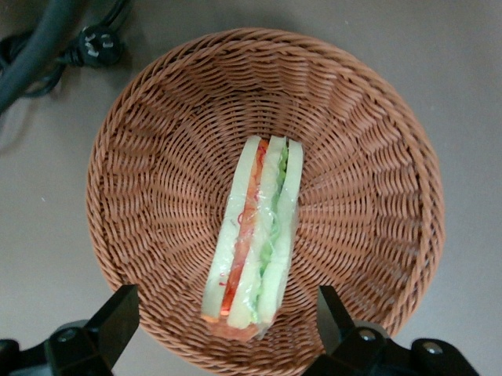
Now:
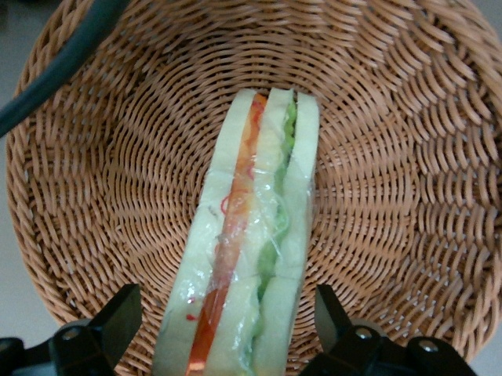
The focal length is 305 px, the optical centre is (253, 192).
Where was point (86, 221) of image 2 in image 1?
[136, 225]
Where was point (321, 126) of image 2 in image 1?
[305, 162]
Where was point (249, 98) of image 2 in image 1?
[256, 143]
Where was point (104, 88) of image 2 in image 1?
[153, 132]
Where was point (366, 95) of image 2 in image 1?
[338, 140]
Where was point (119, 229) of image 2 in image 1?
[159, 232]
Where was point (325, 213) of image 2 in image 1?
[309, 222]
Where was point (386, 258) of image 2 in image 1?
[354, 254]
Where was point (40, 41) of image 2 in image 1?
[115, 106]
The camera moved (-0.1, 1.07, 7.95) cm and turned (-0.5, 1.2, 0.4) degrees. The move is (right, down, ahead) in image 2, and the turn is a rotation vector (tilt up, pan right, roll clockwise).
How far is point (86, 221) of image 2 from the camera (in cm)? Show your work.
In image 1: (136, 225)
Lens distortion: small
With the camera's turn undone = (136, 225) rotated by (0.5, -1.2, -0.4) degrees = (129, 223)
Shift in x = 129 − 86 = 43 px
Pixels from centre = 129 − 253 = -124 px
Depth = (focal length × move right − pixels from centre × move ahead) ÷ shift = (305 × (-0.1) − (-124) × 7.95) ÷ 43 = (-30.5 − (-985.8)) ÷ 43 = 955.3 ÷ 43 = 22.2 cm
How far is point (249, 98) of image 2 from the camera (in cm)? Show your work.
In image 1: (256, 143)
Lens distortion: small
With the camera's turn undone = (256, 143) rotated by (0.5, -1.2, -0.4) degrees = (249, 140)
Shift in y = 140 − 98 = 42 px
Pixels from centre = 140 − 192 = -52 px
Depth = (focal length × move down − pixels from centre × move ahead) ÷ shift = (305 × 1.07 − (-52) × 7.95) ÷ 42 = (326.35 − (-413.4)) ÷ 42 = 739.75 ÷ 42 = 17.6 cm
